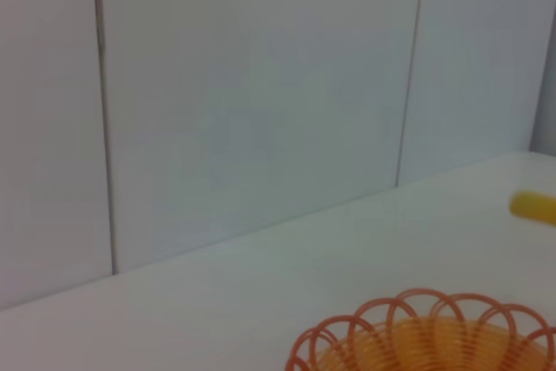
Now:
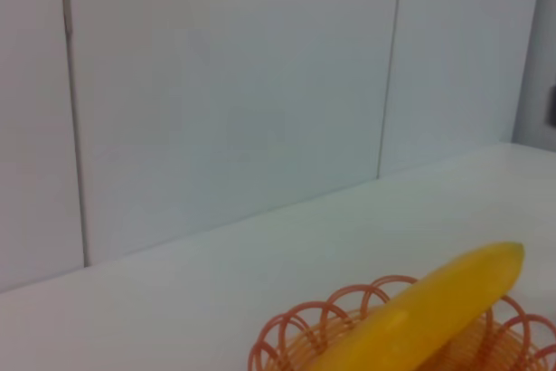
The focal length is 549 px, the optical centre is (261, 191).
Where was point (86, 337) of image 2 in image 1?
[117, 345]
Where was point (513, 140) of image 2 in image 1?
[530, 149]
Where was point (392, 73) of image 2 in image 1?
[412, 84]
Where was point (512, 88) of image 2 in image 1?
[529, 97]
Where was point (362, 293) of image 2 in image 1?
[387, 306]
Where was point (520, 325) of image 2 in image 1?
[543, 338]
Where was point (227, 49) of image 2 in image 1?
[252, 62]
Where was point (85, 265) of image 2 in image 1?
[113, 272]
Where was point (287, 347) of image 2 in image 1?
[318, 360]
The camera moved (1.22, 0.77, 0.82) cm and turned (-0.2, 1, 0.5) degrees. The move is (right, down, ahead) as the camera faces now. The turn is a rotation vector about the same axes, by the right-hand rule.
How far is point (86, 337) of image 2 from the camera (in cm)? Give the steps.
Same point in image 1: (117, 345)
Lens distortion: small
Corrected for the turn = (117, 345) rotated by (0.2, -1, -0.5) degrees = (108, 345)
Disparity in x = 108 - 86 = 22 px
Pixels from centre = 108 - 261 = -153 px
Depth = (focal length * move right - pixels from centre * move ahead) / disparity = (549 * 1.22 - (-153) * 0.82) / 22 = (669.78 - (-125.46)) / 22 = 795.24 / 22 = 36.1 cm
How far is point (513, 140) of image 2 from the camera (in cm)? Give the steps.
Same point in image 1: (530, 149)
Lens distortion: small
Corrected for the turn = (530, 149) rotated by (0.2, -1, -0.5) degrees = (518, 145)
Disparity in x = 518 - 513 = 5 px, too small to triangulate
Estimated depth: about 94.4 cm
